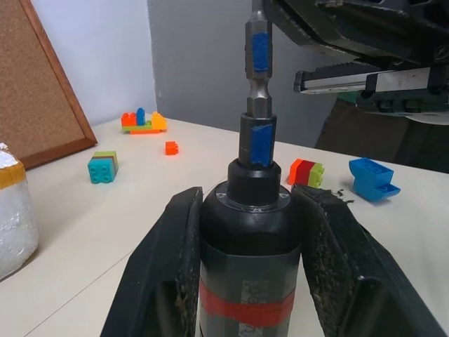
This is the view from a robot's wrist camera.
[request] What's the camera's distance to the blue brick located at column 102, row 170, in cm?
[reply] 39.8 centimetres.
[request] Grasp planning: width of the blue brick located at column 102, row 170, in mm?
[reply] 34 millimetres.
